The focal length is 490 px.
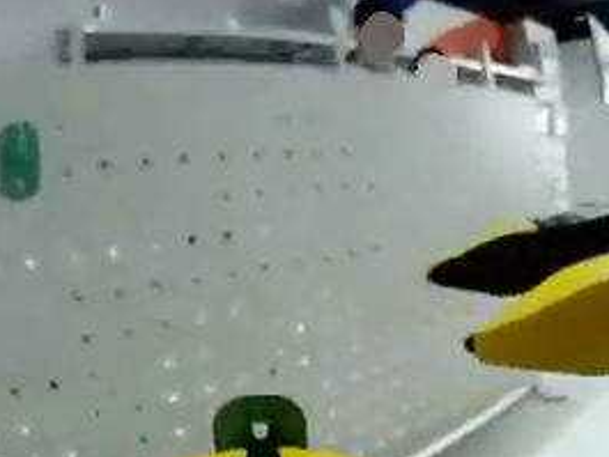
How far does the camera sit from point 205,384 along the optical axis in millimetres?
318

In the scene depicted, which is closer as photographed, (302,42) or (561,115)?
(302,42)

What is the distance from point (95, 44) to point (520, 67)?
381.9cm

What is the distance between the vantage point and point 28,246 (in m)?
0.249

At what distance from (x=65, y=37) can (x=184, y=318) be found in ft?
8.676

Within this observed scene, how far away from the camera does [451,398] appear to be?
0.474 meters

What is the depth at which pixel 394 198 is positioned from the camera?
1.327ft

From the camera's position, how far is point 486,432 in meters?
0.485

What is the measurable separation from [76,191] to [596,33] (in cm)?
212.3

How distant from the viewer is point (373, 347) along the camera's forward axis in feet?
1.321

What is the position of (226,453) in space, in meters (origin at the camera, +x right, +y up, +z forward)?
(-0.018, -0.054, 0.106)

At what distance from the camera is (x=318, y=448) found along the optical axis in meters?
0.378

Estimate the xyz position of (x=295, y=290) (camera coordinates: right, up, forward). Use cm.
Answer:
(-0.6, -4.5, 35.4)

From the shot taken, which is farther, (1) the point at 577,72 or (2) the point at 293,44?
(1) the point at 577,72

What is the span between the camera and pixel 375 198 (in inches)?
15.48

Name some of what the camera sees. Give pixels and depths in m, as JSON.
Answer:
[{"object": "small green hook assembly", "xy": [260, 428], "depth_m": 0.117}, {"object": "small green tag", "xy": [17, 159], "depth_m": 0.242}, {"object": "large white perforated mounting plate", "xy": [178, 281], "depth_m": 0.303}]

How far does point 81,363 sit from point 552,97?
5096mm

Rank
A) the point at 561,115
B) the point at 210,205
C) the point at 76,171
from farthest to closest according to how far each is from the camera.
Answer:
the point at 561,115 > the point at 210,205 > the point at 76,171
